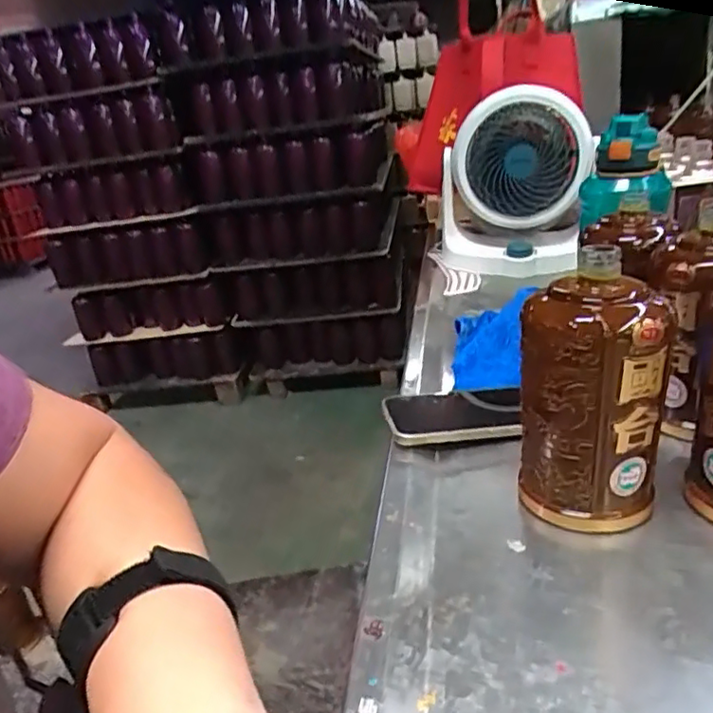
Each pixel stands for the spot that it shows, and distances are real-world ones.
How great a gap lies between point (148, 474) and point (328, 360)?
1.775 m

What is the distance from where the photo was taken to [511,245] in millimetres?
1034

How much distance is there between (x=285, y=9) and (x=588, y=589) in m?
1.668

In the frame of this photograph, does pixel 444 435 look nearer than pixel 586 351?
No

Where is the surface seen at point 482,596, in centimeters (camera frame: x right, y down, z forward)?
(7.5, 14.4, 37.3)

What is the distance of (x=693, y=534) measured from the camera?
0.404 m

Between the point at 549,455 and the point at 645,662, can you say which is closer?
the point at 645,662

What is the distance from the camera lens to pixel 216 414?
2120mm

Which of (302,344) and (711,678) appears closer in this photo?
(711,678)

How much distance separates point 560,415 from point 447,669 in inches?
6.55

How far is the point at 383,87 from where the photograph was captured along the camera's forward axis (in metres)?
2.225

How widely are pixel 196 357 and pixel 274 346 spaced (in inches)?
10.74

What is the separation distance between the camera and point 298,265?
6.491ft

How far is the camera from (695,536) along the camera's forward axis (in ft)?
1.318

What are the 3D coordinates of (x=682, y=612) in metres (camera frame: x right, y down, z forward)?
(0.181, 0.143, 0.346)

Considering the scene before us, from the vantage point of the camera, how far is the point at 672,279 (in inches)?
18.89

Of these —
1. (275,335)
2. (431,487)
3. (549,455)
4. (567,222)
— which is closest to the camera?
(549,455)

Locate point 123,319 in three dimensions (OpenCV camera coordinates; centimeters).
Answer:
(-78.6, -12.7, 210.3)

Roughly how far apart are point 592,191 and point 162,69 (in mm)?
1457

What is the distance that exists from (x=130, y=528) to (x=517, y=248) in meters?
0.795

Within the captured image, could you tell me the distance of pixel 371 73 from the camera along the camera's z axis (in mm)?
2071

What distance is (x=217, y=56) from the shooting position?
1.720 m

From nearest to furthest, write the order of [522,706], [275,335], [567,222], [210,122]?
[522,706], [567,222], [210,122], [275,335]
